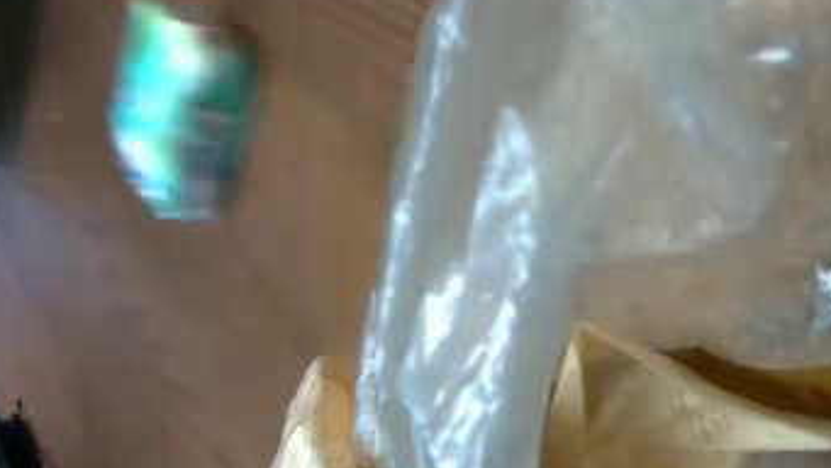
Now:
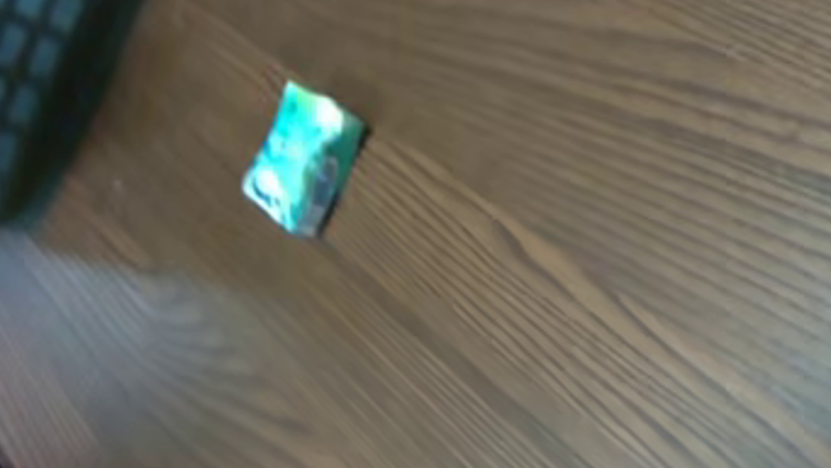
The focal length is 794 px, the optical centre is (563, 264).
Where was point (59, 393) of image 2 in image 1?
[51, 358]
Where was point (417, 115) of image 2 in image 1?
[307, 38]
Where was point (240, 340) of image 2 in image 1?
[169, 337]
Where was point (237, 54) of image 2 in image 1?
out of view
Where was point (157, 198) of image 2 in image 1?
[90, 137]
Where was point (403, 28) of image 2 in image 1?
out of view
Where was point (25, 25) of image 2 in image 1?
out of view
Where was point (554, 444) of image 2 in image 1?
out of view
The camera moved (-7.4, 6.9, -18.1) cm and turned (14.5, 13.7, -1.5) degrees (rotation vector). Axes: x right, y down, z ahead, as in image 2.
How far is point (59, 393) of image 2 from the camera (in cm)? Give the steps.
Same point in image 1: (51, 358)
Lens distortion: small
With the camera's turn undone = (51, 358) rotated by (-14.5, -13.7, 1.5) degrees = (-337, 601)
Shift in x = -337 - 59 = -396 px
Pixels from centre = -337 - 563 = -900 px
Depth = (focal length · move right - pixels from centre · move ahead) / shift = (794 · (-7.4) - (-900) · (-18.1)) / (-396) = (-5875.6 - 16290) / (-396) = -22165.6 / (-396) = 56.0 cm
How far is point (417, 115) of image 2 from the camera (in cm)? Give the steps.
Same point in image 1: (307, 38)
Lens distortion: small
With the camera's turn undone = (307, 38) rotated by (-14.5, -13.7, 1.5) degrees = (95, 223)
Shift in x = 95 - 417 = -322 px
Pixels from centre = 95 - 563 = -468 px
Depth = (focal length · move right - pixels from centre · move ahead) / shift = (794 · (-7.4) - (-468) · (-18.1)) / (-322) = (-5875.6 - 8470.8) / (-322) = -14346.4 / (-322) = 44.6 cm
